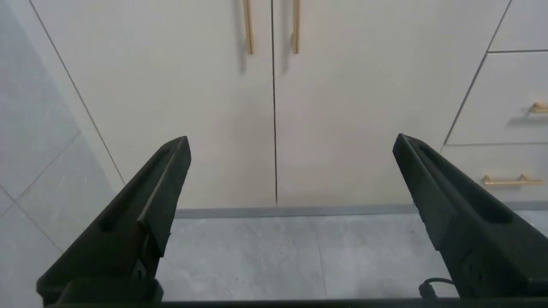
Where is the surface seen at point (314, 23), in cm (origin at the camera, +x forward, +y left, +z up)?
(48.9, -7.3, 23.9)

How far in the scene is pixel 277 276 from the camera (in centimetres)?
76.3

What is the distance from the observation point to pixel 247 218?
90.4 cm

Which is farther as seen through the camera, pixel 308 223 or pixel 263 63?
pixel 308 223

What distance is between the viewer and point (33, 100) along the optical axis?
514mm

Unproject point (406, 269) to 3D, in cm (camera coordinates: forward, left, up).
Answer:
(77.2, -37.0, -30.7)

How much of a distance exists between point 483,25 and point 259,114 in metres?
0.443

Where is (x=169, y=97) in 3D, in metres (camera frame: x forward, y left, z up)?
(0.579, 0.213, 0.129)

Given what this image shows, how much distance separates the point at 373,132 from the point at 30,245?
2.385 feet

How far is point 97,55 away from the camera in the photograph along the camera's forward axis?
521 millimetres

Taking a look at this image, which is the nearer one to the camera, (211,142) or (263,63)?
(263,63)

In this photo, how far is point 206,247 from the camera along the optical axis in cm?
82.8

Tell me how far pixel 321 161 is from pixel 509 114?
16.82 inches

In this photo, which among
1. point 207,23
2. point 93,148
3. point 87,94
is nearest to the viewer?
point 207,23

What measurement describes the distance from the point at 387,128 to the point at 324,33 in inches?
10.56

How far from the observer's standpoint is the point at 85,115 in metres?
0.606

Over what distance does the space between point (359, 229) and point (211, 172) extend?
48.8cm

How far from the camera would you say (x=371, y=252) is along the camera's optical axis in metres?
0.813

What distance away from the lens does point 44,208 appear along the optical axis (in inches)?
21.29

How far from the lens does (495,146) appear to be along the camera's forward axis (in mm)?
674

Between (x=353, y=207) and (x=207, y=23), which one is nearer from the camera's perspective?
(x=207, y=23)

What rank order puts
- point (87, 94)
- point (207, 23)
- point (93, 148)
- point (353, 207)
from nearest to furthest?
point (207, 23) → point (87, 94) → point (93, 148) → point (353, 207)

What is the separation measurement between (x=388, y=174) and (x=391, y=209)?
214 mm
